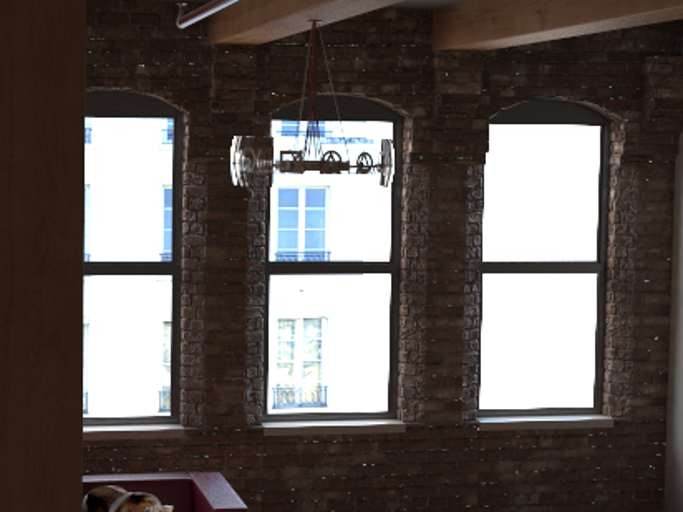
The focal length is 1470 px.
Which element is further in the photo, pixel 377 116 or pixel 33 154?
pixel 377 116

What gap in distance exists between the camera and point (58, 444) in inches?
172

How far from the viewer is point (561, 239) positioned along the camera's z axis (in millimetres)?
10125

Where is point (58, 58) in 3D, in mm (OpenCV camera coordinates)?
(-835, -583, 4287)

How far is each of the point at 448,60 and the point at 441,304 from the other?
160 cm

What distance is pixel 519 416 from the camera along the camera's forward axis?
10.1m

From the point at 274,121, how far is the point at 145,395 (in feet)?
6.44

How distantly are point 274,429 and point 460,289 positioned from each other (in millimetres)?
1535

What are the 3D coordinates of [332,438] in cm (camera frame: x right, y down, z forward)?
(-6, 119, 961)

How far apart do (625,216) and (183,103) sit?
123 inches

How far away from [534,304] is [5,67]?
6327mm

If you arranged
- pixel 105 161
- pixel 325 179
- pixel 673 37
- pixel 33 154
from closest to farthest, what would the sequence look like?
pixel 33 154 < pixel 325 179 < pixel 105 161 < pixel 673 37

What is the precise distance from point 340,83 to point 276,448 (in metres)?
2.39

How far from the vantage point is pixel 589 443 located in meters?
10.1

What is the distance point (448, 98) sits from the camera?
31.0 feet

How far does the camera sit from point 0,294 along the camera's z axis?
430cm

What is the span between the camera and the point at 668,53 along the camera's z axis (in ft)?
32.7

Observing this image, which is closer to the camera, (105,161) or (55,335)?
(55,335)

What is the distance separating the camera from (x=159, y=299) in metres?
9.42

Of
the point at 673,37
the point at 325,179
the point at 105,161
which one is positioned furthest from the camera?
the point at 673,37

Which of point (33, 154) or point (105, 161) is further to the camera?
point (105, 161)

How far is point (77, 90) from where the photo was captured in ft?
14.1

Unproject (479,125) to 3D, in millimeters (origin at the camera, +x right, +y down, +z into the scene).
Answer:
(897, -855, 9655)
